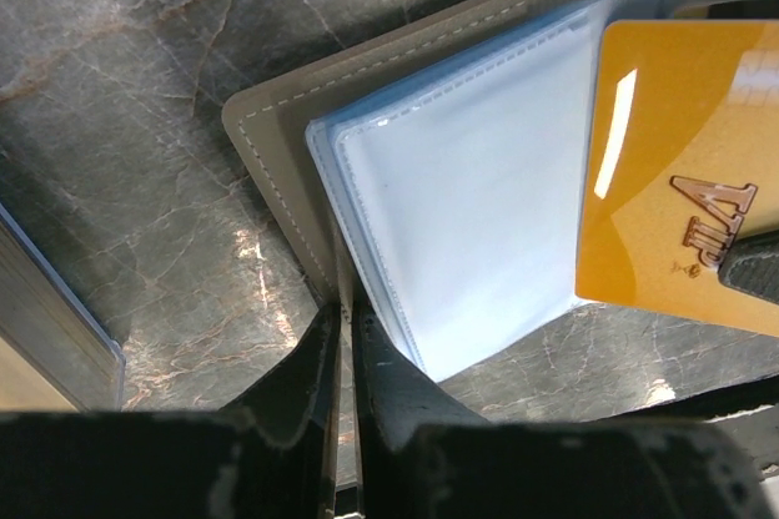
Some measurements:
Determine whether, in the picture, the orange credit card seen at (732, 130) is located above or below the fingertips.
above
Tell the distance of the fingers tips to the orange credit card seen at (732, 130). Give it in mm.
97 mm
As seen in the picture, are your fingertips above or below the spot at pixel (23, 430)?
above
